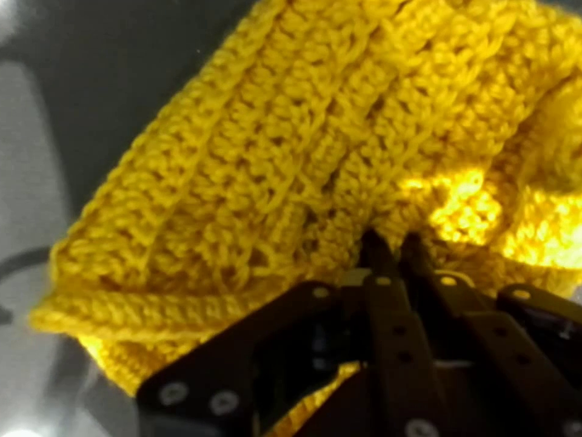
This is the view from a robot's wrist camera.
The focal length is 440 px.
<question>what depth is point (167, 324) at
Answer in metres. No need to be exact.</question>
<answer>0.13</answer>
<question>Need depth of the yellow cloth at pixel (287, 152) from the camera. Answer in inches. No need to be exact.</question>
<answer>5</answer>
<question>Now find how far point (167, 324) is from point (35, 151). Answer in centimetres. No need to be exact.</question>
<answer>9</answer>
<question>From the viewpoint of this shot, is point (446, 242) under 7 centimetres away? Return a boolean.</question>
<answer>false</answer>
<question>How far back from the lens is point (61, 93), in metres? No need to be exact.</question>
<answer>0.17</answer>
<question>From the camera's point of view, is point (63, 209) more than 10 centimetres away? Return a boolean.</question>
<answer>true</answer>
